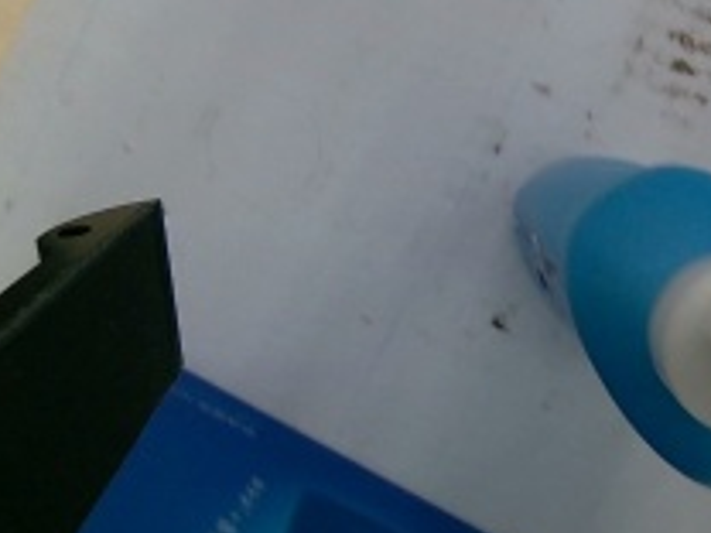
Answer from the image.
> Find the distance between the spot at (29, 251) and the blue bottle located at (681, 319).
A. 30 cm
B. 21 cm
C. 14 cm
D. 43 cm
A
> Would the spot at (22, 76) be farther from the viewpoint than the blue bottle located at (681, 319)?
A. Yes
B. No
A
> In three-dimensional space, how far apart are the spot at (702, 531) and the spot at (22, 76)?
A. 36 cm
B. 65 cm
A
> Work out how far the spot at (702, 531) is from the camera's viewpoint.
A. 48 cm
B. 32 cm
B
> Camera-to-spot at (29, 251) range?
A. 18 cm
B. 35 cm
B
